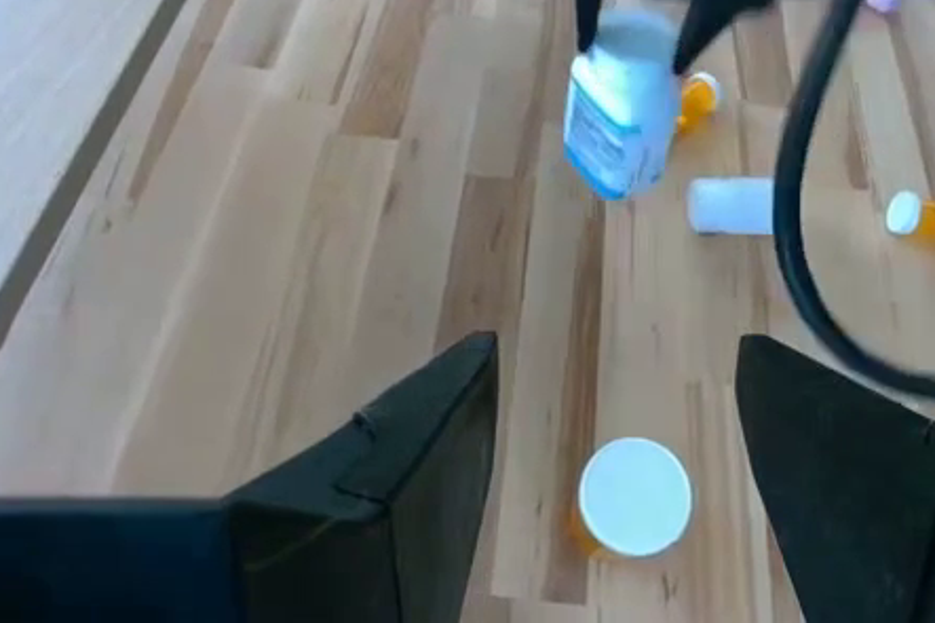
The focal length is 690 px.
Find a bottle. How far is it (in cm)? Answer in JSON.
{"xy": [621, 112], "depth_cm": 31.1}
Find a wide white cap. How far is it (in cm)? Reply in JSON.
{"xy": [636, 482], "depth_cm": 27.4}
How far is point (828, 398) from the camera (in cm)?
8.1
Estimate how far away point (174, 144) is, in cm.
40.7
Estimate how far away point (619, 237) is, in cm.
41.2
